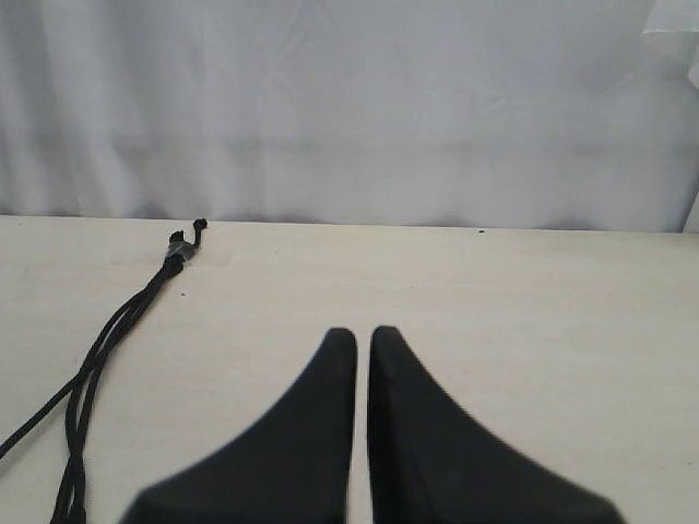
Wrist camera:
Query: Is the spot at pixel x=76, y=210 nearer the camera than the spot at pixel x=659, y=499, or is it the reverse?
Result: the spot at pixel x=659, y=499
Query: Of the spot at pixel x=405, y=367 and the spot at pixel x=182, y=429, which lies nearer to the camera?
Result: the spot at pixel x=405, y=367
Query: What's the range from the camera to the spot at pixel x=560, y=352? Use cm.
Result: 50.1 cm
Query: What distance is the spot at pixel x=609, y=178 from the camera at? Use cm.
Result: 71.7 cm
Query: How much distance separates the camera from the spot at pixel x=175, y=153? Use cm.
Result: 72.3 cm
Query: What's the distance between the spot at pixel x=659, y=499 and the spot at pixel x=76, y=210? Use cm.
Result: 75.0 cm
